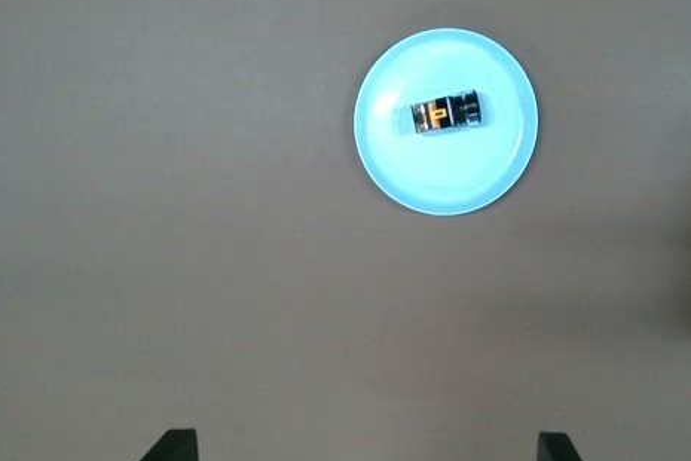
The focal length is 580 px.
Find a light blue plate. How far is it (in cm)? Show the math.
Pixel: (451, 171)
Edge pixels: (445, 28), (445, 214)
Span in pixels = 214 - 28 = 186 px
True span ≈ 18.5 cm
Distance from the camera = focal length · true span / span in pixels = 580 · 18.5 / 186 = 57.7 cm
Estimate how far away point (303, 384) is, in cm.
66.4
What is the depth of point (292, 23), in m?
0.594
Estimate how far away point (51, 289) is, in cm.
66.9
